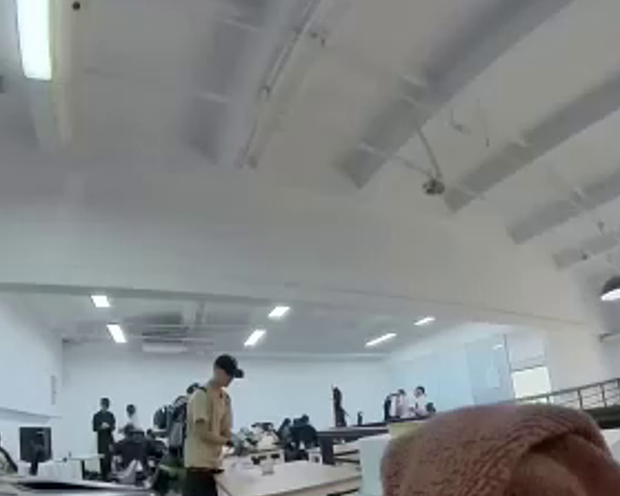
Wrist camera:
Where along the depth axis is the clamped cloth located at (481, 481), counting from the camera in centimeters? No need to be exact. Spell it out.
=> six centimetres
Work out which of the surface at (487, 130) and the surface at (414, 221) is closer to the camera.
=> the surface at (487, 130)
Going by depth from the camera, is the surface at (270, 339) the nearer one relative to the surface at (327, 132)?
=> no
